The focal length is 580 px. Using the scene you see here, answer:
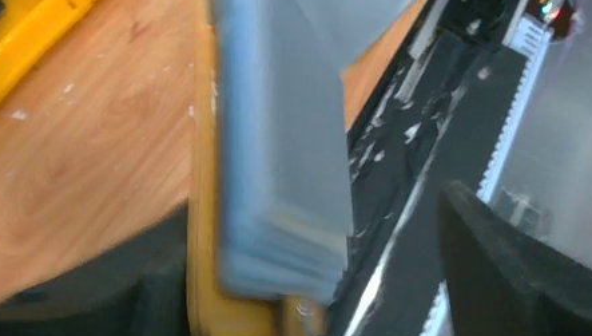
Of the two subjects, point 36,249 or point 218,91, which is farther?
point 36,249

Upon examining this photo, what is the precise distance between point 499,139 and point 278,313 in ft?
1.549

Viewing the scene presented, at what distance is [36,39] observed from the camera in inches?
17.52

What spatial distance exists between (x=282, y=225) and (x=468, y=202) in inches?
1.67

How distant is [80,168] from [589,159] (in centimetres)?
47.3

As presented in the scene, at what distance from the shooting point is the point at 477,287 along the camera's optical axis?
10.5cm

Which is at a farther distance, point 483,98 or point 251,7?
point 483,98

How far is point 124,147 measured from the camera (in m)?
0.470

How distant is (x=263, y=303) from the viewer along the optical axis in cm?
11.4

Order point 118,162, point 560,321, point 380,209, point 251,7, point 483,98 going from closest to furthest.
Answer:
point 560,321 → point 251,7 → point 118,162 → point 380,209 → point 483,98

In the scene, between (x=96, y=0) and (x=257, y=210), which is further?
(x=96, y=0)

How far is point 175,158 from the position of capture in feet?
1.559

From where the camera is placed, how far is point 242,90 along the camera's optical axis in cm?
10.7

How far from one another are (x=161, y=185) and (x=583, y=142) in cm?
41.2

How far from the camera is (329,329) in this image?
45.5 cm

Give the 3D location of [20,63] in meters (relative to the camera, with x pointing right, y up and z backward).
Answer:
(-0.205, 0.079, -0.441)

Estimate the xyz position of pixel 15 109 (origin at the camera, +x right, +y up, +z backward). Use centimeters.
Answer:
(-21.6, 4.6, -46.1)

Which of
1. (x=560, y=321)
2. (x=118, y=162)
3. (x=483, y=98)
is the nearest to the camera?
(x=560, y=321)

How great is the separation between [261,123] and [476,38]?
521mm

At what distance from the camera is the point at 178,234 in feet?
0.352

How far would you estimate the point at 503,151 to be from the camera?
53.9cm

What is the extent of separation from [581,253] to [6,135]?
501mm

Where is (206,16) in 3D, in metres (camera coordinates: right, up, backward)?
(-0.017, 0.029, -0.112)
